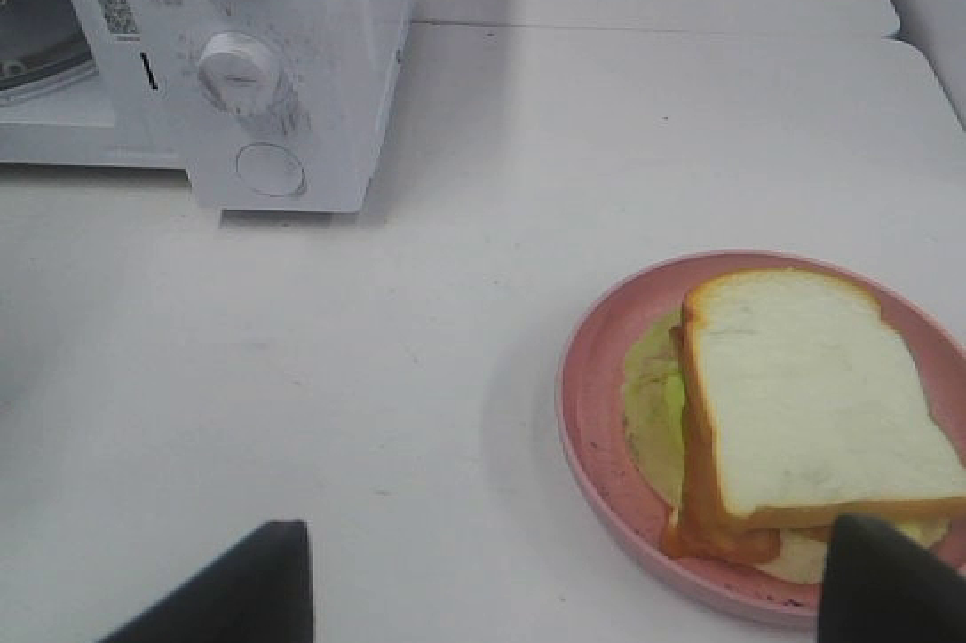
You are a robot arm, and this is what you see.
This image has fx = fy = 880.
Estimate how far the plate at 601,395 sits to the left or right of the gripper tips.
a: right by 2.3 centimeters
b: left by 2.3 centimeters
a: right by 2.3 centimeters
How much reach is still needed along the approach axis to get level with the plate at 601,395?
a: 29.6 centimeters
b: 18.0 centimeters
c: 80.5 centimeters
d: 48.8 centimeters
a: 29.6 centimeters
